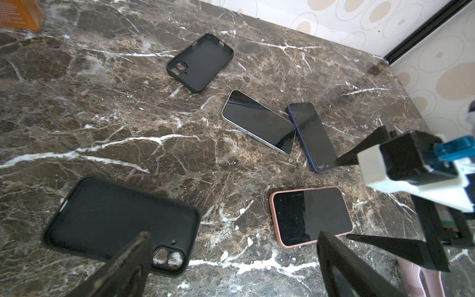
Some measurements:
Operator: Is the statement 'the blue phone is to the left of the gripper, as the camera sees it' false or true?
Robot: false
Operator: Would packing the blue phone away shrink the tally of items left of the gripper in the camera's view?
Robot: no
